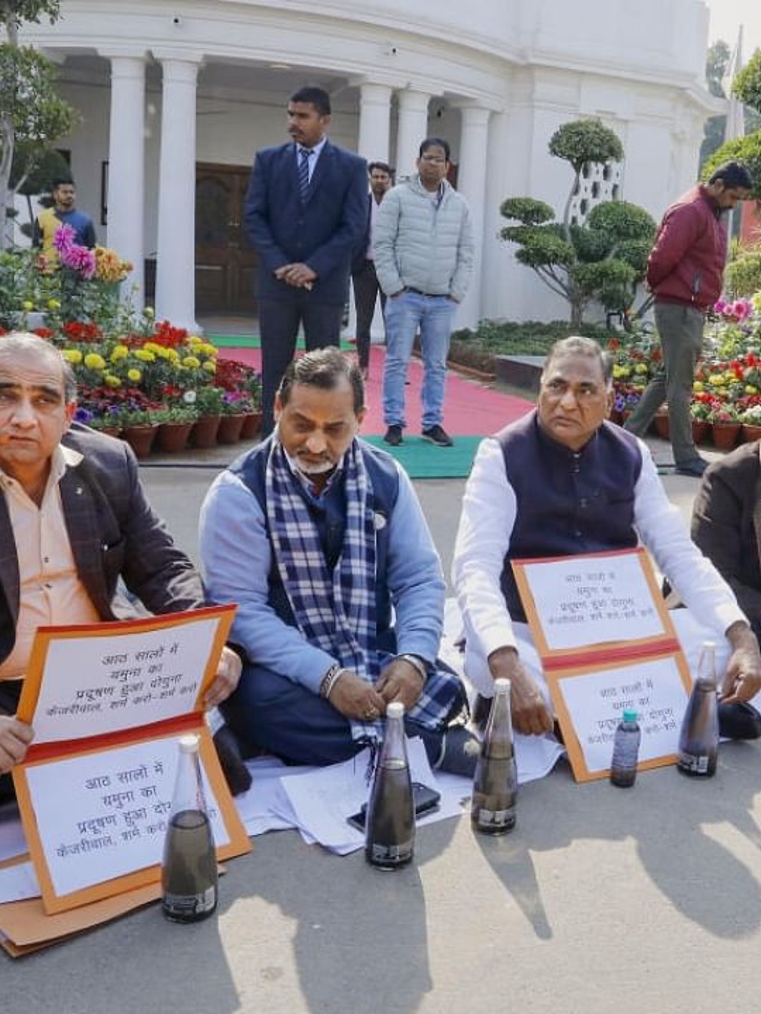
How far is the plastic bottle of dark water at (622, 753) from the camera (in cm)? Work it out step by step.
Endpoints: (632, 708), (622, 788)
Real size ≈ 23.2 cm
Size in the image = √((632 - 622)² + (788 - 708)²) = 81 px
Focal length ≈ 1120 px
Distance from the camera = focal length × real size / size in the image = 1120 × 23.2 / 81 = 320.8 cm
